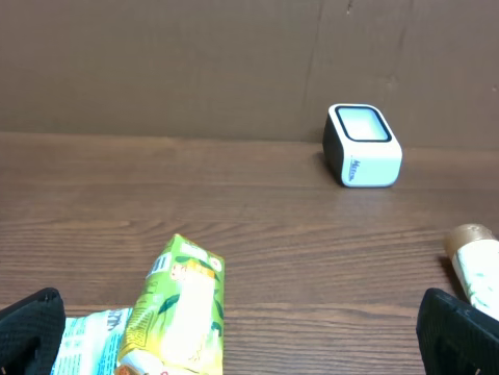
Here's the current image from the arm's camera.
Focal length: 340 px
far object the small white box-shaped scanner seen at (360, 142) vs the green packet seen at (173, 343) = the small white box-shaped scanner
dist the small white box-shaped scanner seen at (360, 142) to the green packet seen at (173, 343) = 38.1 centimeters
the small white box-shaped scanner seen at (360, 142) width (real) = 10.9 centimeters
